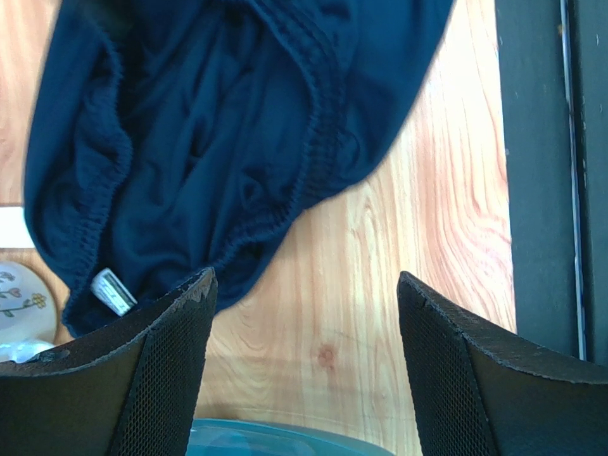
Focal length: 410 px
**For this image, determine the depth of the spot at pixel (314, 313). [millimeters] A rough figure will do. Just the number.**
267

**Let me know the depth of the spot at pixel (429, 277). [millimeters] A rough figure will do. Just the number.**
247

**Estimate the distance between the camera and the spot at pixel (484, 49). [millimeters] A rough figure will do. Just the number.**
230

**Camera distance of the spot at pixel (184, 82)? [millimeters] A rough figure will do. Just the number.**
261

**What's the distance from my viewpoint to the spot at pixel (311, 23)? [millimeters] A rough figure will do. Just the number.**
213

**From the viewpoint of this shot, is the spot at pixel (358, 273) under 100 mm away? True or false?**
false

